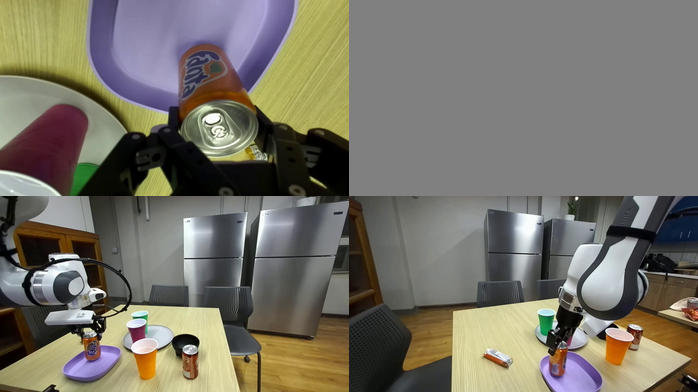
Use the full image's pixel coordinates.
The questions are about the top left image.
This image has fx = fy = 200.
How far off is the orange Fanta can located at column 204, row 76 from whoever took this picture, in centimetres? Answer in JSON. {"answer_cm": 15.6}
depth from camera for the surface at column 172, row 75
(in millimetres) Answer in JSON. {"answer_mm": 245}
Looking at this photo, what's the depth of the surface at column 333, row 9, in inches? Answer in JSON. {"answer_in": 8.3}
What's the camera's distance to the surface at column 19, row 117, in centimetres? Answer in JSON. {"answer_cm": 26.9}
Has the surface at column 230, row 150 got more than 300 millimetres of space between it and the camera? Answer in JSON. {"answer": false}
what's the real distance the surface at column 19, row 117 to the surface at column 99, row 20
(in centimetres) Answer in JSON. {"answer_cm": 19.0}
